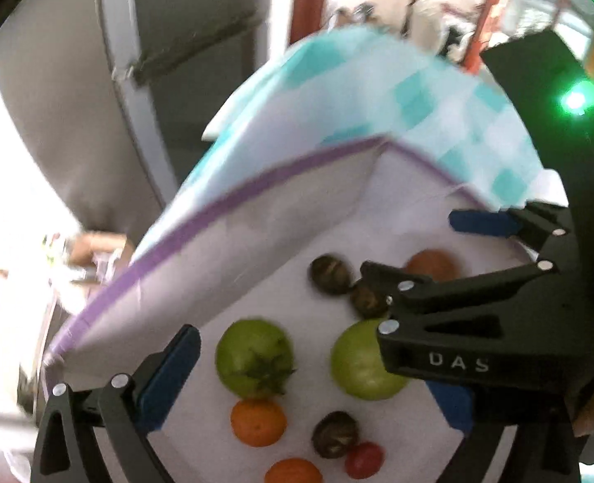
pixel column 264, row 395 camera distance: 15.1 cm
pixel column 267, row 228 depth (from camera): 19.1 cm
straight-line distance pixel column 365, row 114 to pixel column 302, row 86: 6.7 cm
